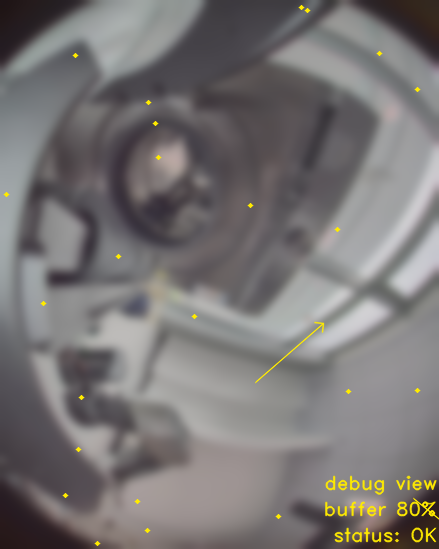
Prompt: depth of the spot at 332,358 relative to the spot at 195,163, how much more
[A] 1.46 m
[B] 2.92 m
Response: A

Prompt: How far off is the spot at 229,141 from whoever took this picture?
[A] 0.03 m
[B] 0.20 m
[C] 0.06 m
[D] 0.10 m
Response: B

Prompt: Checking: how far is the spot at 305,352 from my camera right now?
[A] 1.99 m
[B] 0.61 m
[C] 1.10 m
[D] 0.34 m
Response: A

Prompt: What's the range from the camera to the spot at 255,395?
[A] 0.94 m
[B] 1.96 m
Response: B

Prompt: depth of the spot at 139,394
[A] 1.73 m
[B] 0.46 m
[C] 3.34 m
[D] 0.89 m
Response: A

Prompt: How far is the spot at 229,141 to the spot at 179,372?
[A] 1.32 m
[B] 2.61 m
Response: B

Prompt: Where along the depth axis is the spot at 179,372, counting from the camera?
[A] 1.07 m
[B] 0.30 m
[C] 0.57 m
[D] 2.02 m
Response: D

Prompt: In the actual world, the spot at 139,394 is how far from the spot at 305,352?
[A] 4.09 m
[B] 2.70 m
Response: B

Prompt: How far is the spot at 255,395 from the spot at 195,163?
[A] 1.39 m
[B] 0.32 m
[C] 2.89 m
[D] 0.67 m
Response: C

